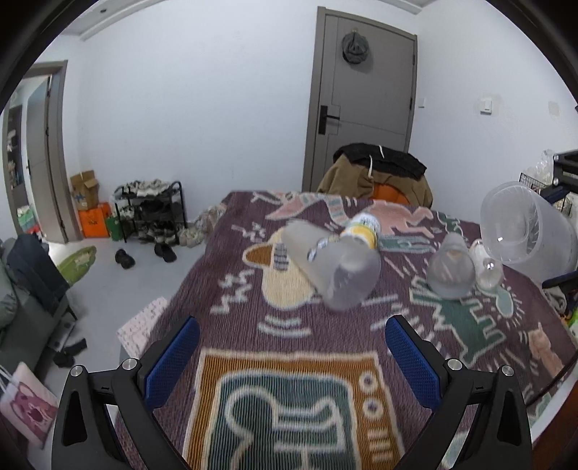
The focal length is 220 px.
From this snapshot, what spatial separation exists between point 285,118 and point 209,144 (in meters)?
0.622

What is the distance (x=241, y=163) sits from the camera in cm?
163.9

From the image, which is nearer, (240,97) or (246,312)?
(246,312)

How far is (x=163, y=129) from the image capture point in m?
1.406

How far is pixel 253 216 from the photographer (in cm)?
47.7

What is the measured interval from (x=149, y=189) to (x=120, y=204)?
0.418 meters

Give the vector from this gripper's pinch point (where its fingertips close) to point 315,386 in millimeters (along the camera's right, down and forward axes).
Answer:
(23, 91, 48)

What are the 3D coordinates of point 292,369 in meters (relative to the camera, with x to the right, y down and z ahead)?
(0.002, 0.115, 0.194)

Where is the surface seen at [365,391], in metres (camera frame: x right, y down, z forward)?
(0.071, 0.133, 0.174)

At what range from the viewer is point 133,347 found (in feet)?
1.545

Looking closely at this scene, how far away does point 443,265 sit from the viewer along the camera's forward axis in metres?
0.286

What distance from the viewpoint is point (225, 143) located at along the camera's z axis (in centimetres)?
153.8

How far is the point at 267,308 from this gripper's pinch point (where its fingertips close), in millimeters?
141

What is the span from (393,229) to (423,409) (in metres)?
0.425

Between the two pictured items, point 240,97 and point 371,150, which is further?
point 240,97

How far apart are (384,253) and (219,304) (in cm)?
30.6

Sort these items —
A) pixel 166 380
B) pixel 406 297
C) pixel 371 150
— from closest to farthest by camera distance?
pixel 166 380 < pixel 406 297 < pixel 371 150

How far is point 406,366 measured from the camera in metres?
0.080

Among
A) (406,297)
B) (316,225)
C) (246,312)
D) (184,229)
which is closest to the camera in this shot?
(246,312)

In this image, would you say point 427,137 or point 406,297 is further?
point 427,137

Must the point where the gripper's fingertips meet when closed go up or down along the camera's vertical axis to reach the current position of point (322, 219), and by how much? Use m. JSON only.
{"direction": "up", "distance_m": 0.107}

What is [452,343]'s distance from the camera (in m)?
0.216

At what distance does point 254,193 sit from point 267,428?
480 mm

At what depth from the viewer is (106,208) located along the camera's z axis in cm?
162.5

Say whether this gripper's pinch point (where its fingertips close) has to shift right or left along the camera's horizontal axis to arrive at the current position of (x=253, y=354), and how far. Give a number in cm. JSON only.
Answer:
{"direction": "left", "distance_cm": 3.8}

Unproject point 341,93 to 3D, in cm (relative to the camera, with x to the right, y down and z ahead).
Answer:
(38.7, -120.7, 135.7)

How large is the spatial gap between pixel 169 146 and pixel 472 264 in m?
1.990
